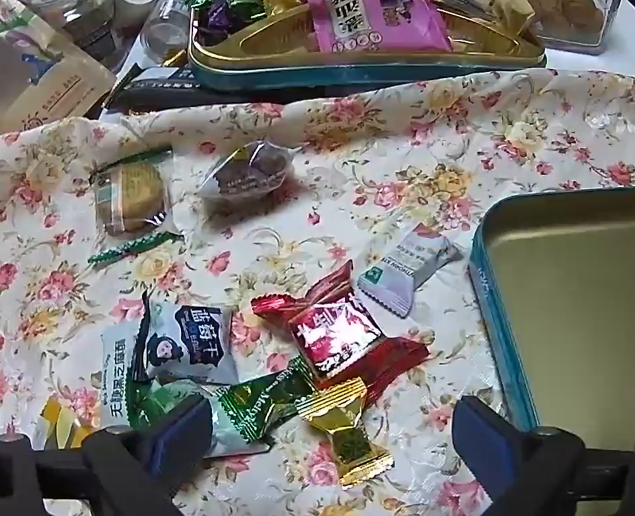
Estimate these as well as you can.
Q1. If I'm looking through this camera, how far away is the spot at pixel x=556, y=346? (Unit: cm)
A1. approximately 27 centimetres

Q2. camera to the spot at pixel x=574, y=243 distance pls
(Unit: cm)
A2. approximately 31 centimetres

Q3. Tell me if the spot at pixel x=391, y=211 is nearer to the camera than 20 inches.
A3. yes

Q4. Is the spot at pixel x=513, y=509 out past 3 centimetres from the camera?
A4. yes

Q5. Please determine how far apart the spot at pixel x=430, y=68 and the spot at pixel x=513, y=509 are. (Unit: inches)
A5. approximately 14 inches

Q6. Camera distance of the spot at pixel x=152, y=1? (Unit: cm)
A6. approximately 45 centimetres

